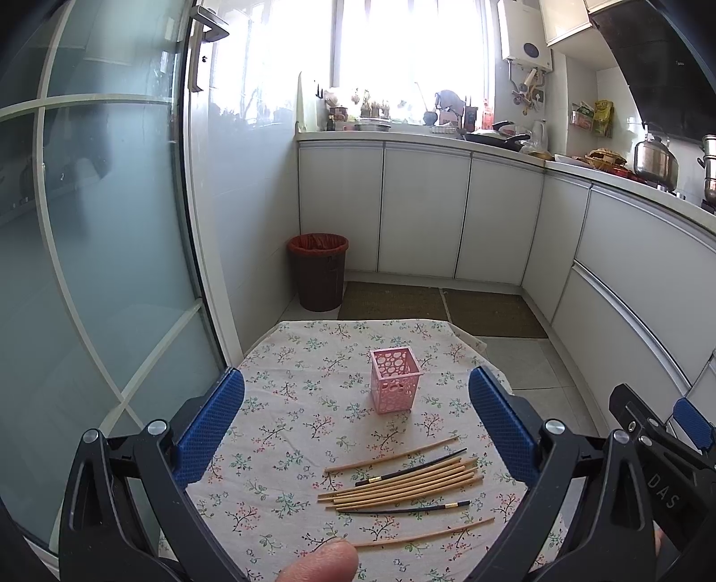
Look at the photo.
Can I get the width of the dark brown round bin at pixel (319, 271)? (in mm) I'd estimate 242 mm.
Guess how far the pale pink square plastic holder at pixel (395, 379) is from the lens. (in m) It's about 0.438 m away.
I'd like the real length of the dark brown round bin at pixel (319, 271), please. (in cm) I'd put the dark brown round bin at pixel (319, 271) at 37.3 cm.
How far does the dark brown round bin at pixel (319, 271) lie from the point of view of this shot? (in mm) Maybe 1135 mm.
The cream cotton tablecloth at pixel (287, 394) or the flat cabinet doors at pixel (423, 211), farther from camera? My answer is the flat cabinet doors.
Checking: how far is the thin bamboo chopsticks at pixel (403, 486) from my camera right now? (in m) I'd say 0.346 m.
